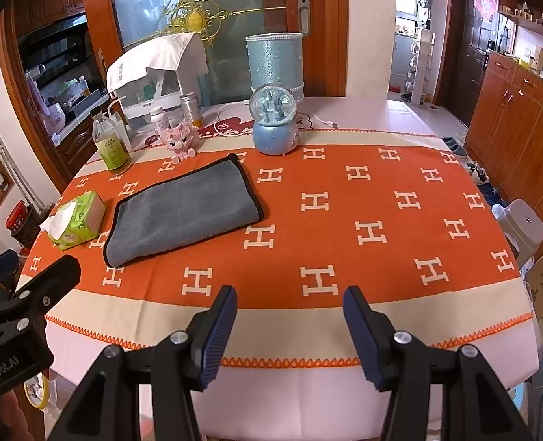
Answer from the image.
Query: From where the camera stands, is the spot at <253, 427> or the spot at <428, 210> closer?
1) the spot at <253, 427> 2) the spot at <428, 210>
Result: 1
Query: Tell me if the spot at <265, 163> is farther away than the spot at <201, 224>.
1) Yes 2) No
Result: 1
Query: How far into the scene is the spot at <95, 121>, counting from the camera?
1) 45 centimeters 2) 75 centimeters
Result: 1
